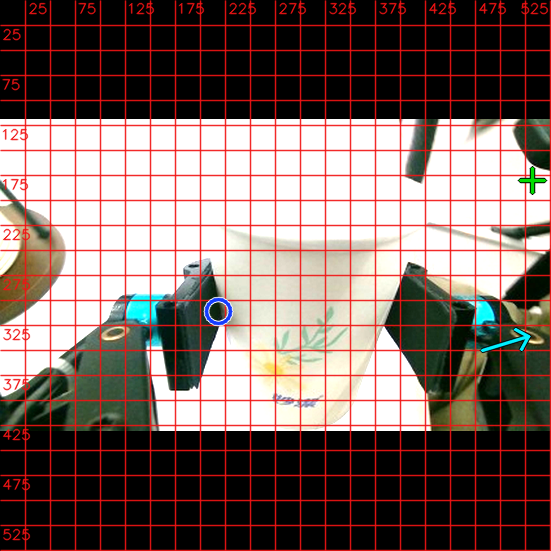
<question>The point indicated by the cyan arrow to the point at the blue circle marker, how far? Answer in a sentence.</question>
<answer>The distance from the point indicated by the cyan arrow to the point at the blue circle marker is 8.1 cm.</answer>
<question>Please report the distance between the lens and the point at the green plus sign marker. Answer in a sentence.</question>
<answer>The point at the green plus sign marker is at a depth of 129.8 cm.</answer>
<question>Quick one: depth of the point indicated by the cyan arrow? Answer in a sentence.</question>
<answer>The distance from the camera to the point indicated by the cyan arrow comes out to 6.3 cm.</answer>
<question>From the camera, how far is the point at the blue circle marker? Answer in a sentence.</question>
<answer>The distance between the lens and the point at the blue circle marker is 9.3 cm.</answer>
